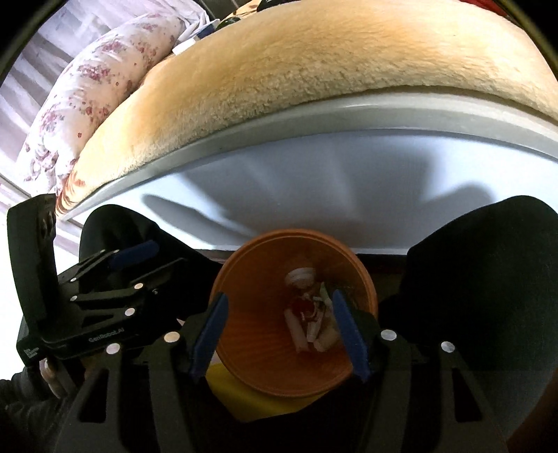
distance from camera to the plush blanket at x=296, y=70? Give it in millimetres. 87 mm.
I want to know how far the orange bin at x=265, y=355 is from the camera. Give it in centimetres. 35.5 cm.
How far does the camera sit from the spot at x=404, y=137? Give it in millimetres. 134 mm.
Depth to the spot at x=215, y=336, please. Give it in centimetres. 9.3 cm.
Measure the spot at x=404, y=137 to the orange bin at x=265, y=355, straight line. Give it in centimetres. 38.8 cm.
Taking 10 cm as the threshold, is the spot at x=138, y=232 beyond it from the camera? Yes.
